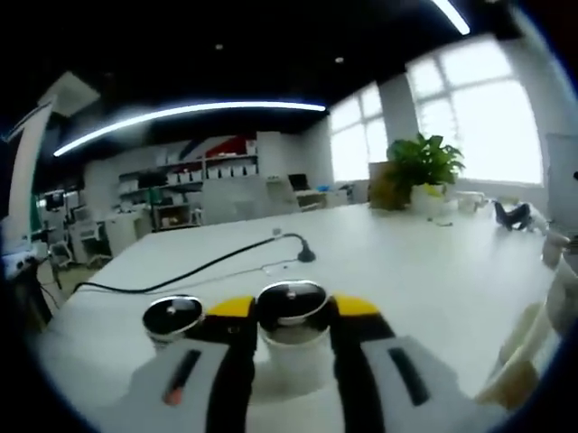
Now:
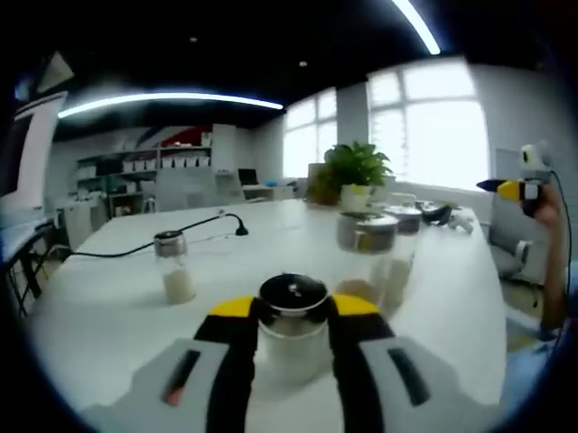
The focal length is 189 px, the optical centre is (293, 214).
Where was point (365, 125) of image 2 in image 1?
[413, 119]
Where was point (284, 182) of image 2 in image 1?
[337, 186]
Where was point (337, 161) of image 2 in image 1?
[404, 157]
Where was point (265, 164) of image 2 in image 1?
[316, 168]
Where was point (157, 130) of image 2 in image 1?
[199, 142]
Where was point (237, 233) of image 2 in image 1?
[302, 258]
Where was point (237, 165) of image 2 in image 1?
[286, 171]
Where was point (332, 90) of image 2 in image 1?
[374, 85]
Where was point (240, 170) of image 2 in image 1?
[290, 176]
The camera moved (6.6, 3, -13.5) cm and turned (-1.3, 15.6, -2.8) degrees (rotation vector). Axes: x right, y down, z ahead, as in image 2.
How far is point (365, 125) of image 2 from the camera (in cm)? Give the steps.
Match in image 1: (413, 119)
Lens distortion: too large to triangulate
Estimated depth ≈ 249.8 cm
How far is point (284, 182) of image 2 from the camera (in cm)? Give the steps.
Match in image 1: (337, 186)
Lens distortion: small
Corrected for the turn = (337, 186) rotated by (1.3, -15.6, 2.8) degrees = (286, 183)
Parallax in x = 286 - 284 = 2 px, too small to triangulate
Estimated depth ≈ 441.1 cm
